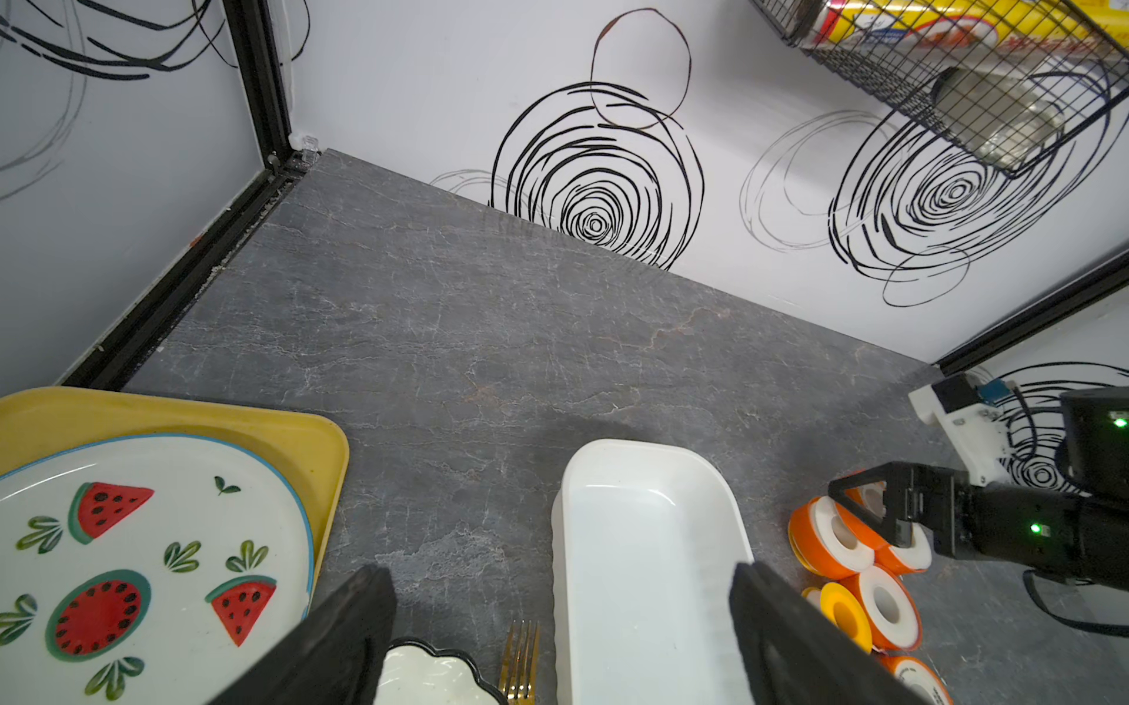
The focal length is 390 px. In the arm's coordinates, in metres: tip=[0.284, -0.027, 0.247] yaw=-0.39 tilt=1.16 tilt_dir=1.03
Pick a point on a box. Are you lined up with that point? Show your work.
Box: pixel (565, 507)
Going straight down, the gripper lands at: (443, 650)
Error right in the image ~ 0.070 m
Error up in the image ~ 0.083 m
Image right, in the arm's axes = (cos(yaw), sin(yaw)) = (cos(-0.39), sin(-0.39)) = (0.925, -0.380)
Image up, in the arm's axes = (-sin(yaw), cos(yaw)) = (0.380, 0.925)
Move = error right * image right + error up * image up = 0.070 * (0.925, -0.380) + 0.083 * (0.380, 0.925) = (0.096, 0.050) m
Target = tip + move = (0.284, -0.027) + (0.096, 0.050) = (0.380, 0.023) m
Distance to move = sqrt(0.096**2 + 0.050**2) = 0.108 m
Lined up (within 0.02 m)? 0.108 >= 0.02, so no
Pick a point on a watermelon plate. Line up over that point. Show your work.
Watermelon plate: pixel (122, 550)
Going straight down, the gripper lands at: (443, 650)
Error right in the image ~ -0.203 m
Error up in the image ~ 0.043 m
Image right, in the arm's axes = (cos(yaw), sin(yaw)) = (cos(-0.39), sin(-0.39)) = (0.925, -0.380)
Image up, in the arm's axes = (-sin(yaw), cos(yaw)) = (0.380, 0.925)
Move = error right * image right + error up * image up = -0.203 * (0.925, -0.380) + 0.043 * (0.380, 0.925) = (-0.171, 0.117) m
Target = tip + move = (0.284, -0.027) + (-0.171, 0.117) = (0.113, 0.090) m
Distance to move = sqrt((-0.171)**2 + 0.117**2) = 0.207 m
Lined up before moving (within 0.02 m)? 0.207 >= 0.02, so no
